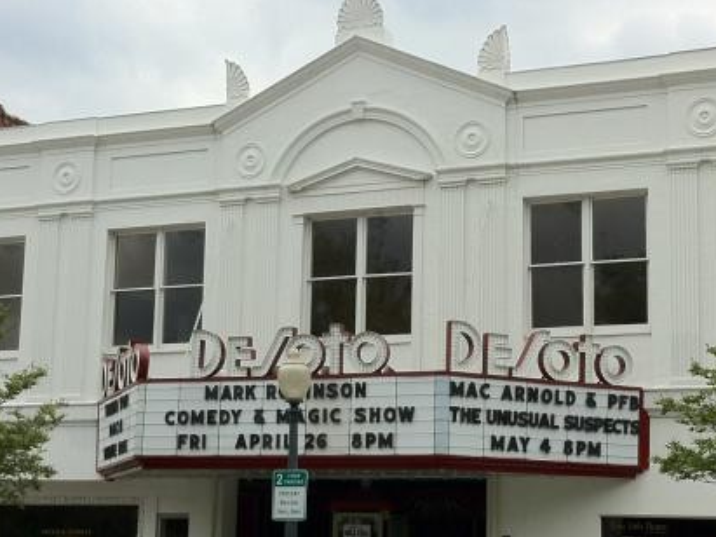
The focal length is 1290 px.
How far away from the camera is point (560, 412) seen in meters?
17.6

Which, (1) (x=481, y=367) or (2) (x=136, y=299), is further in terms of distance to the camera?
(2) (x=136, y=299)

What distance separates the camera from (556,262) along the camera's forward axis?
19457 mm

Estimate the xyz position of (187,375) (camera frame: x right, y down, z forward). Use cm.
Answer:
(-276, 174, 2099)

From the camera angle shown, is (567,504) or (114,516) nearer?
(567,504)

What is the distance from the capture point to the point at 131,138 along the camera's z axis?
22390 millimetres

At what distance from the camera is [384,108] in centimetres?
2068

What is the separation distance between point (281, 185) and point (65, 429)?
543 cm

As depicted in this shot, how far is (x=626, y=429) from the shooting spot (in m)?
17.9

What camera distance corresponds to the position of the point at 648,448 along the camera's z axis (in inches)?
711

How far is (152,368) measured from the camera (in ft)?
70.0

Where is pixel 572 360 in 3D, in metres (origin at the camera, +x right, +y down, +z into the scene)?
(2.99, 1.27, 17.85)

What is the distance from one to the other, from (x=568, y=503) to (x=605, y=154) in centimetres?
520

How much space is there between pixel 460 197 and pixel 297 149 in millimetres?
2981

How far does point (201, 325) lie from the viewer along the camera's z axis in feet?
69.1

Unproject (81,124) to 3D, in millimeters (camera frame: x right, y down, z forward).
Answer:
(-4806, -2487, 22820)

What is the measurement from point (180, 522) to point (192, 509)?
0.58 m

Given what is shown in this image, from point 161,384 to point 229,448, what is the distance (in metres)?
1.45

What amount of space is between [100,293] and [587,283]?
8300mm

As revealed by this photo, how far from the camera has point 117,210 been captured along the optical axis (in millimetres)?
22303

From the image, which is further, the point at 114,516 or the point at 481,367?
the point at 114,516
